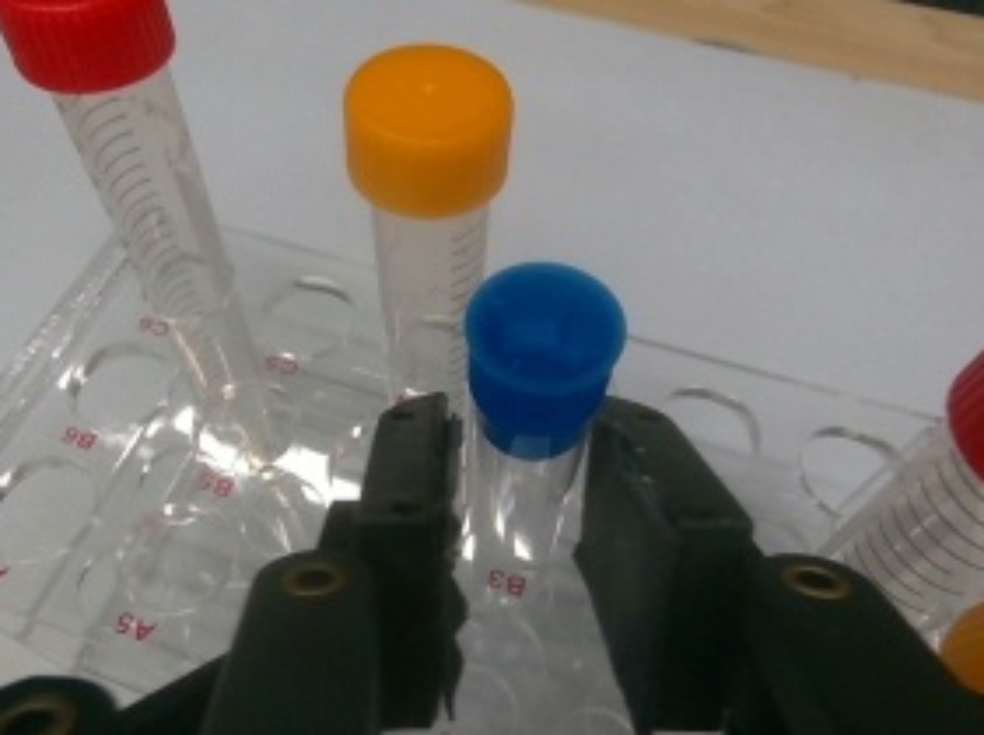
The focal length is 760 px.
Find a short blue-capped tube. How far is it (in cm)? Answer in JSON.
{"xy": [544, 316], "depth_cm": 6.8}
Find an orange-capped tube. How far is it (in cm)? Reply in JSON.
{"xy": [425, 103], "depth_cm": 9.0}
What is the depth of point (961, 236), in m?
0.247
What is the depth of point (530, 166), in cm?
26.2
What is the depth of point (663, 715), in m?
0.079
